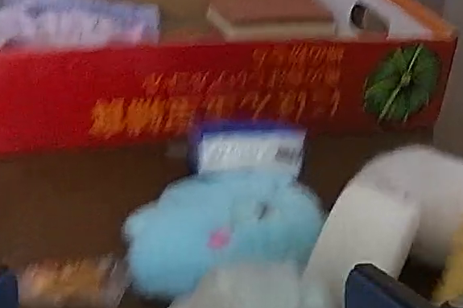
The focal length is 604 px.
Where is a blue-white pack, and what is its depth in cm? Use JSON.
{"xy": [248, 145], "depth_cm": 28.8}
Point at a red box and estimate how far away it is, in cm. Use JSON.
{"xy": [187, 101], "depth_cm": 35.6}
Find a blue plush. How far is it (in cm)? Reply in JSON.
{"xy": [228, 234], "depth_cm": 24.2}
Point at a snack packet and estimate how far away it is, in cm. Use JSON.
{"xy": [68, 282], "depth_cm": 25.1}
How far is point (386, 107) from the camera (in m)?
0.387
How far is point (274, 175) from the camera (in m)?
0.281
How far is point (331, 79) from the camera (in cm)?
36.7
